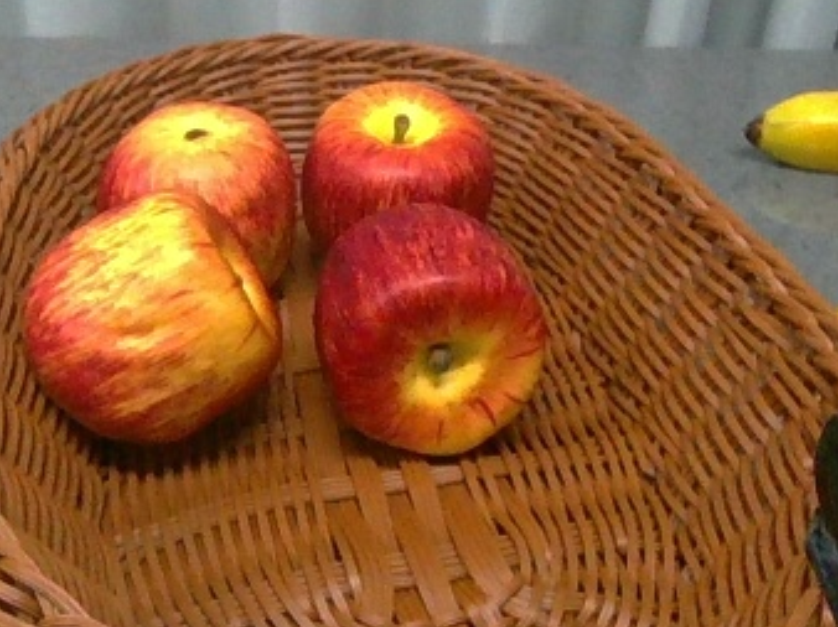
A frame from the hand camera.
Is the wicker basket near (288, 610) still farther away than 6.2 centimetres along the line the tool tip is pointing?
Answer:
Yes
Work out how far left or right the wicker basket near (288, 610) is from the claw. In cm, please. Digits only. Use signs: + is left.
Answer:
+1.1
